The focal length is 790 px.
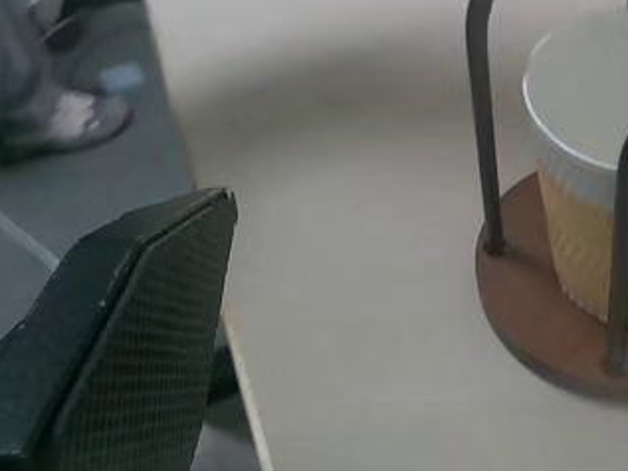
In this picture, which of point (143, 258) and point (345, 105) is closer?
point (143, 258)

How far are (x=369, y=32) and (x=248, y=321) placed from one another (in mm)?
179

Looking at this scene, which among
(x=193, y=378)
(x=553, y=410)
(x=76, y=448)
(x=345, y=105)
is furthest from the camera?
(x=345, y=105)

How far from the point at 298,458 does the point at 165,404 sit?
196 millimetres

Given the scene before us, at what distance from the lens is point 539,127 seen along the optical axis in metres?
0.214

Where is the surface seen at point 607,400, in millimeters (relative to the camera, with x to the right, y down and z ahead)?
(96, 55, 253)

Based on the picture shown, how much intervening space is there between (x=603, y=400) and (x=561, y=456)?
0.024 metres

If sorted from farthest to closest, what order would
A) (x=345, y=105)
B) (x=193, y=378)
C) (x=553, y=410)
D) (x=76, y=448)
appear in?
(x=345, y=105) > (x=553, y=410) > (x=193, y=378) > (x=76, y=448)

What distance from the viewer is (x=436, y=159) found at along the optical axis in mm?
337

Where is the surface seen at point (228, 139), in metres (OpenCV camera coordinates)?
(-0.040, -0.046, 0.377)

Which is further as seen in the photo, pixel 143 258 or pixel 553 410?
pixel 553 410

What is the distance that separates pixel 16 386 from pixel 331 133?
0.304 metres

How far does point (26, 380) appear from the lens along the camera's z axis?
0.068 meters

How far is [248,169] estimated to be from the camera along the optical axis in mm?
360

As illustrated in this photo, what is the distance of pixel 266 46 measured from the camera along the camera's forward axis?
418 millimetres

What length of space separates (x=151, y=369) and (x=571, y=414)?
20.6 centimetres

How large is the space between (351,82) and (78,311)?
1.066 ft

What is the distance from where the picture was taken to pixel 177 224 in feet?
0.288

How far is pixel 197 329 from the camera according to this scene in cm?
9.1

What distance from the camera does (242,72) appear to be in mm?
408

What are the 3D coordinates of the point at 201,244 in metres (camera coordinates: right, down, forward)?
(-0.013, 0.001, 0.093)

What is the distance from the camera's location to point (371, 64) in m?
0.389

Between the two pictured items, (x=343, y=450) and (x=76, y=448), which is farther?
(x=343, y=450)
